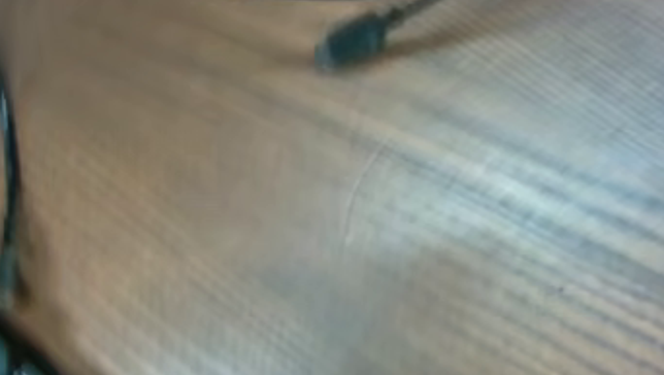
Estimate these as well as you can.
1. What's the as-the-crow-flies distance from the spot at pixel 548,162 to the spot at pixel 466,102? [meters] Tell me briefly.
Straight-line distance, the spot at pixel 548,162 to the spot at pixel 466,102: 0.039 m.
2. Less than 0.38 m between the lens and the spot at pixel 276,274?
Yep.
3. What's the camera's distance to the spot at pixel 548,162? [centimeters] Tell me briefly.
From the lens, the spot at pixel 548,162 is about 24.8 cm away.
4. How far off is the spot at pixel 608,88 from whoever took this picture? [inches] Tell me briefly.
The spot at pixel 608,88 is at a depth of 9.7 in.
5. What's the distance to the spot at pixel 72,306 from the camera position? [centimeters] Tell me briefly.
From the lens, the spot at pixel 72,306 is about 27.6 cm away.
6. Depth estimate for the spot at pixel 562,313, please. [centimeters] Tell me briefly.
The range from the camera to the spot at pixel 562,313 is 24.1 cm.
